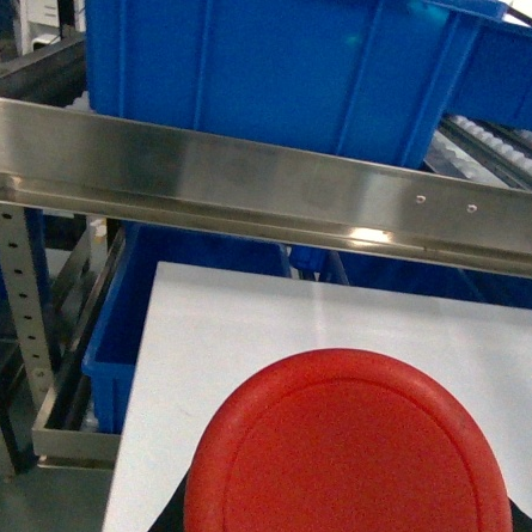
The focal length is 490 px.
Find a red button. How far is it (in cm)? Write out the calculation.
Position in the image: (346, 472)
Edges: (193, 461), (496, 461)
Size in pixels = 496 - 193 = 303 px
True size ≈ 4.2 cm
Depth = focal length · true size / size in pixels = 490 · 4.2 / 303 = 6.8 cm
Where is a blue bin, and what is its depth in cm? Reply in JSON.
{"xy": [276, 71], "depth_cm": 41.2}
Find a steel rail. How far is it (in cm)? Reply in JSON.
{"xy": [276, 193], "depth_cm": 46.3}
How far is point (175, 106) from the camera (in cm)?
42.5
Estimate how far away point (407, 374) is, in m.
0.069
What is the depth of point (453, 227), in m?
0.507
